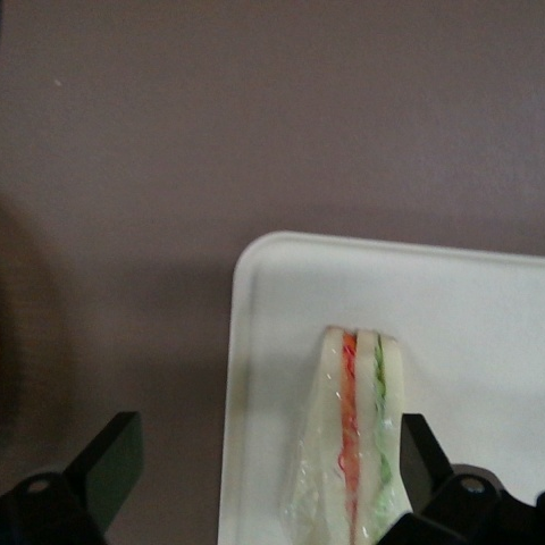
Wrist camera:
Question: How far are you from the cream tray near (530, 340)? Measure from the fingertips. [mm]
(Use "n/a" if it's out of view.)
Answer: 183

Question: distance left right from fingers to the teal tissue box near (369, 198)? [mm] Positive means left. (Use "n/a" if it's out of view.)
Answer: n/a

